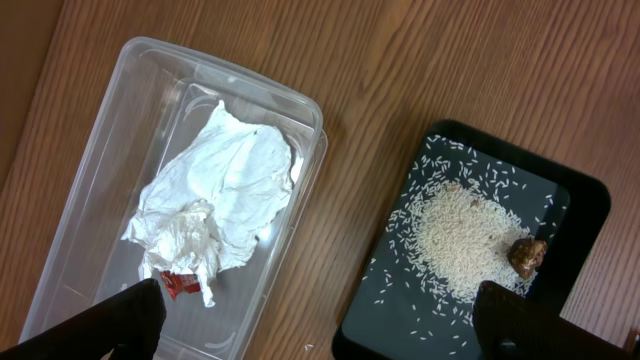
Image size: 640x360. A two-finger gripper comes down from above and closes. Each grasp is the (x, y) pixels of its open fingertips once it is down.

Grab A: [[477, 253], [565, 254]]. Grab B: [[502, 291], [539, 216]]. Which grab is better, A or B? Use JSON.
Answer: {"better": "B", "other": "blocked"}

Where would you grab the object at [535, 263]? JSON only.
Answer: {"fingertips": [[502, 290], [542, 217]]}

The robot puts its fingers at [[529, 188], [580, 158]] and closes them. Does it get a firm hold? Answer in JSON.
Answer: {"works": true}

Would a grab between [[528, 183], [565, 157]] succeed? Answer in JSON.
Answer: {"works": true}

